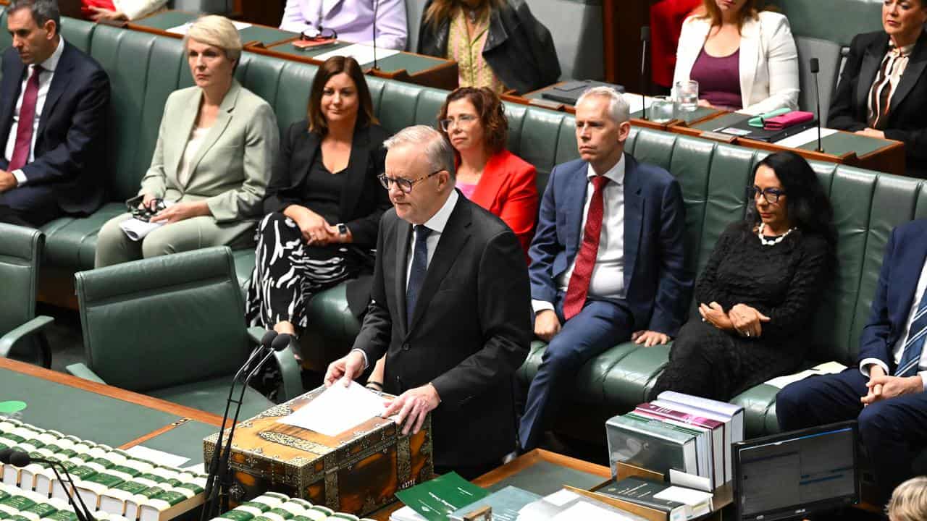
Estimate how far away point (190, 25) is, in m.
12.523
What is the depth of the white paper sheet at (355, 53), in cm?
1179.7
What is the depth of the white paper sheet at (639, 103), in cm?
1039.8
